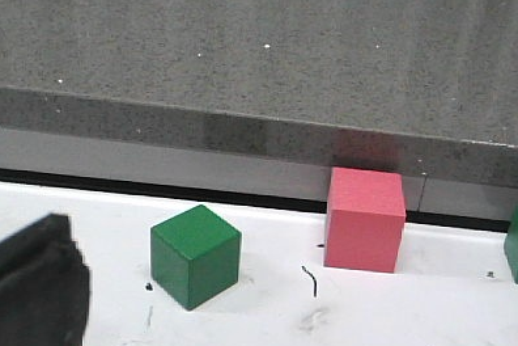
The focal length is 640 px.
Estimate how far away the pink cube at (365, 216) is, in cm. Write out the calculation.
True span ≈ 8.2 cm
Endpoints: (360, 269), (370, 170)
Span in pixels = √((370 − 360)² + (269 − 170)²) = 100 px
Depth = focal length × true span ÷ span in pixels = 640 × 8.2 ÷ 100 = 52.5 cm
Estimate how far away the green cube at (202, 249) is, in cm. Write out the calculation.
True span ≈ 7.2 cm
Endpoints: (154, 278), (236, 229)
Span in pixels = √((236 − 154)² + (278 − 229)²) = 96 px
Depth = focal length × true span ÷ span in pixels = 640 × 7.2 ÷ 96 = 48.0 cm
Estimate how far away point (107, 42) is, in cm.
63.0
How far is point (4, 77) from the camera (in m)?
0.543
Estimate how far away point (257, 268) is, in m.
0.517
